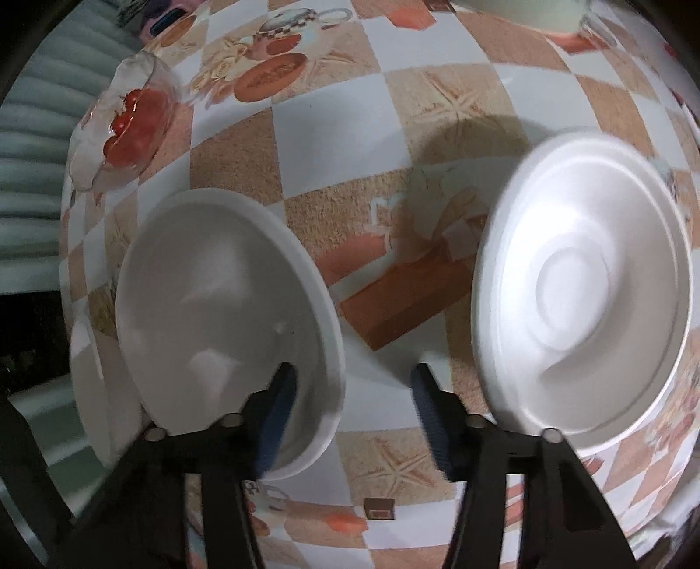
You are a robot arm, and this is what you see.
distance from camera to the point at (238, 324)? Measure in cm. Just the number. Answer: 15.2
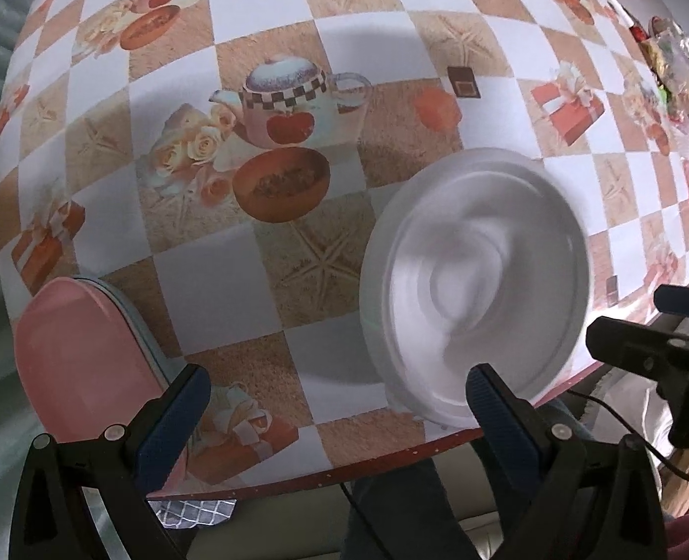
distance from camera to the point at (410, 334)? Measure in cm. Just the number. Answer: 14.8
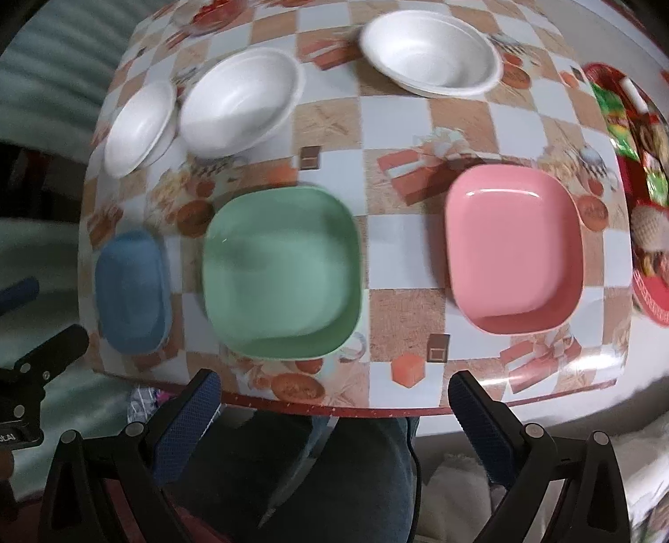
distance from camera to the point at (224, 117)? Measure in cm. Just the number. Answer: 26.1
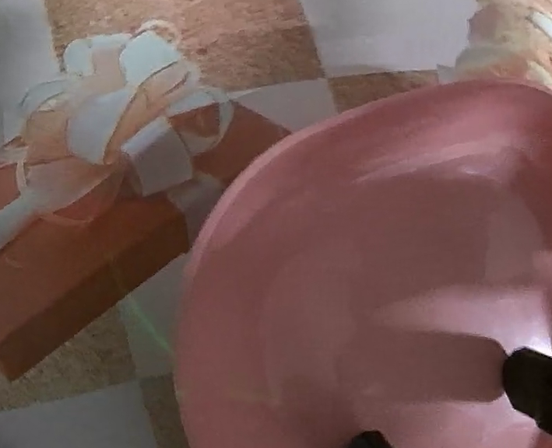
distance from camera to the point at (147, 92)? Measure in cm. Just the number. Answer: 11.9
